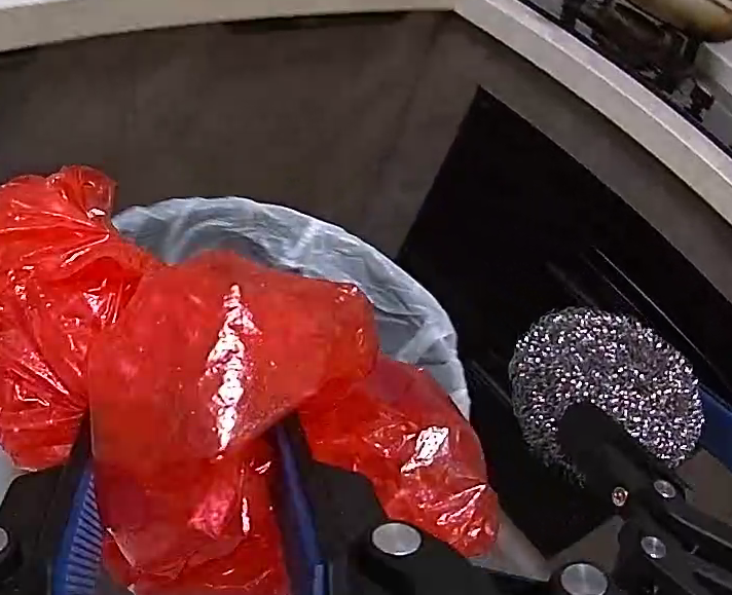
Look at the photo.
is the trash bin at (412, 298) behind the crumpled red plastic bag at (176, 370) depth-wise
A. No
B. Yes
B
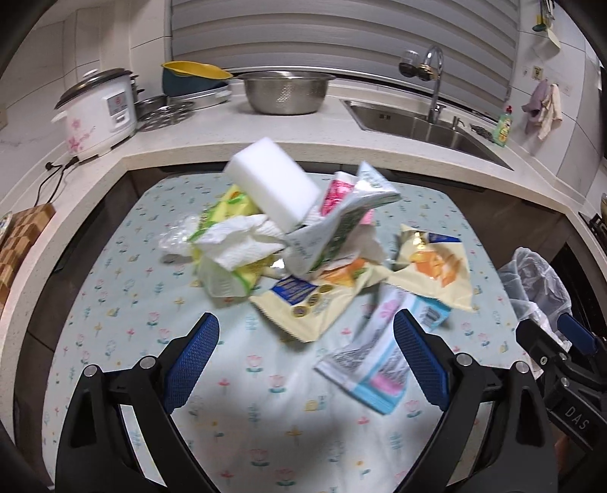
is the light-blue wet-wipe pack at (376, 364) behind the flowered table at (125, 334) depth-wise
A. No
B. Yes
A
